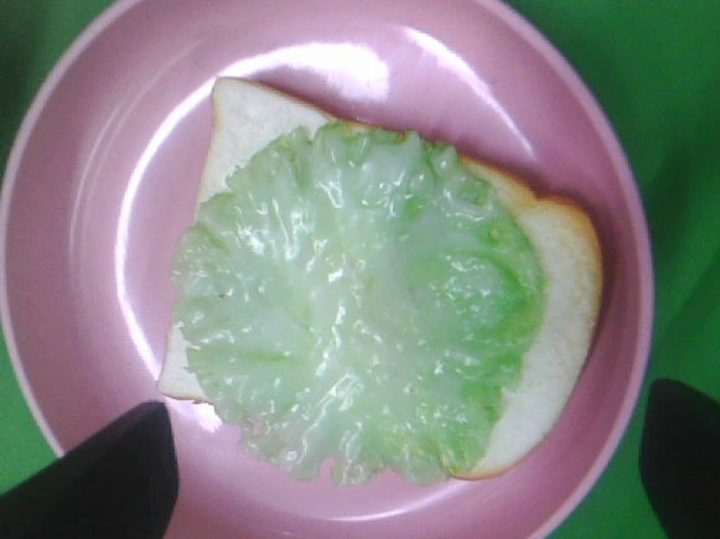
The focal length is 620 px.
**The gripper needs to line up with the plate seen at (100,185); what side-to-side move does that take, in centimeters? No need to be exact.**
10 centimeters left

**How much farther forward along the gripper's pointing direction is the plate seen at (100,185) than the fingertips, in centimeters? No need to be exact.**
11 centimeters

